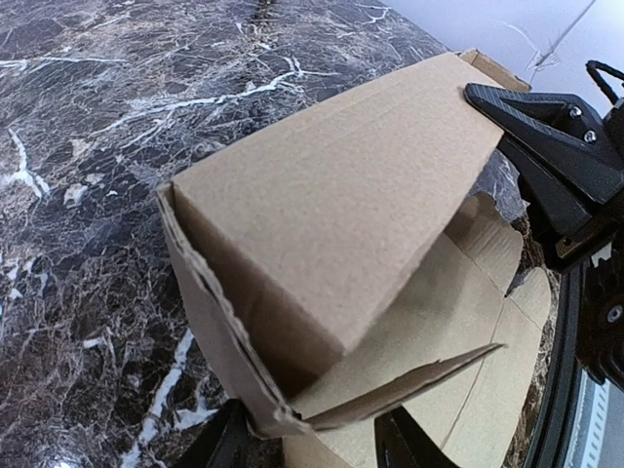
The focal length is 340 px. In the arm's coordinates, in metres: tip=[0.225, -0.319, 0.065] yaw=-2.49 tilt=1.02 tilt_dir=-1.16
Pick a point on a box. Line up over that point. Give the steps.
Box: at (299, 229)
Where the gripper would land: (268, 416)
Error right in the image: about -0.021 m (as if seen from straight overhead; perspective puts the point's pixel right of the landing spot)
Error up in the image: about 0.032 m
Image right, in the arm's axes = (cos(yaw), sin(yaw)) = (cos(-2.49), sin(-2.49)) = (-0.795, -0.606)
Image up, in the arm's axes = (-sin(yaw), cos(yaw)) = (0.606, -0.795)
Move = error right * image right + error up * image up = -0.021 * (-0.795, -0.606) + 0.032 * (0.606, -0.795) = (0.036, -0.013) m
Goal = tip + move = (0.225, -0.319) + (0.036, -0.013) = (0.261, -0.332) m
Distance to move = sqrt(0.036^2 + (-0.013)^2) = 0.038 m
Lined up before the move (within 0.02 m)? 0.038 >= 0.02, so no
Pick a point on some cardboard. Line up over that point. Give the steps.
Cardboard: at (451, 306)
Where the gripper would land: (268, 416)
Error right in the image: about 0.118 m
Error up in the image: about 0.064 m
Image right, in the arm's axes = (cos(yaw), sin(yaw)) = (cos(-2.49), sin(-2.49)) = (-0.795, -0.606)
Image up, in the arm's axes = (-sin(yaw), cos(yaw)) = (0.606, -0.795)
Move = error right * image right + error up * image up = 0.118 * (-0.795, -0.606) + 0.064 * (0.606, -0.795) = (-0.055, -0.122) m
Goal = tip + move = (0.225, -0.319) + (-0.055, -0.122) = (0.170, -0.441) m
Distance to move = sqrt((-0.055)^2 + (-0.122)^2) = 0.134 m
Lined up before the move (within 0.02 m)? 0.134 >= 0.02, so no
